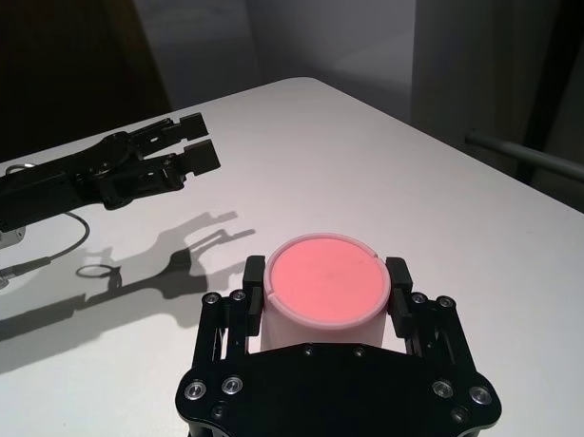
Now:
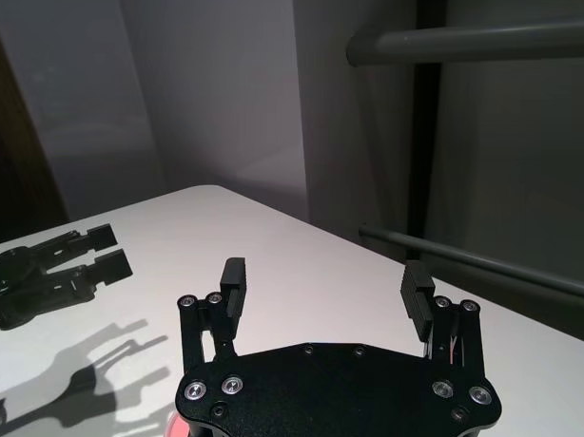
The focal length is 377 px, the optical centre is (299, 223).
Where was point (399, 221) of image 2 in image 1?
[516, 128]
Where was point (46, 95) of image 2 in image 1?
out of view
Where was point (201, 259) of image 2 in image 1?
[291, 157]
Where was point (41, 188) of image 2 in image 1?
[146, 77]
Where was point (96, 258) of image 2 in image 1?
[185, 148]
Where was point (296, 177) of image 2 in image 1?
[400, 72]
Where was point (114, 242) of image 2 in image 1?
[205, 132]
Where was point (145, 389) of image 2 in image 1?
[232, 277]
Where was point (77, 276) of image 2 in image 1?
[167, 165]
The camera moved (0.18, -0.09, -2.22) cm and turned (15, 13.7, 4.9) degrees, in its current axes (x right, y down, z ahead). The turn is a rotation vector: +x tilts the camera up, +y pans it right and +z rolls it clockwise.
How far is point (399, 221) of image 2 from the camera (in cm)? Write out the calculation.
Same point in image 1: (516, 128)
Lens distortion: small
Corrected for the turn = (516, 128) rotated by (-15, -13.7, -4.9) degrees = (400, 221)
Disparity in x = 400 - 399 = 1 px, too small to triangulate
Depth by eye ≈ 94.1 cm
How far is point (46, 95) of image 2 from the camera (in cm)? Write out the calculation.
Same point in image 1: out of view, so can't triangulate
Depth by eye ≈ 81.1 cm
